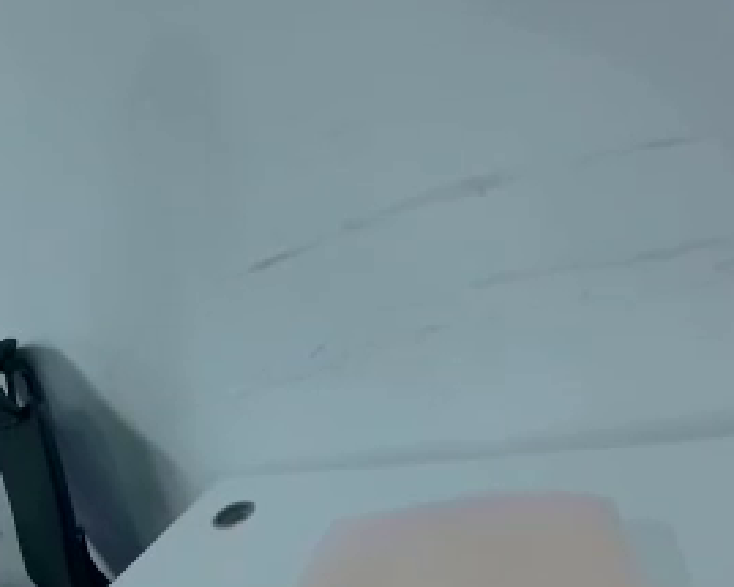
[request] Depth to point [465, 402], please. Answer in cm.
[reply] 51.4 cm
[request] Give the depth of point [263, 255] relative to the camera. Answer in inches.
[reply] 22.1 in
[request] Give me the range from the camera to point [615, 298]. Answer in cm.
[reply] 45.0 cm
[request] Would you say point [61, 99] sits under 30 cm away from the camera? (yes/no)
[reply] No
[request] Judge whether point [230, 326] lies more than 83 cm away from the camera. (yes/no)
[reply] No
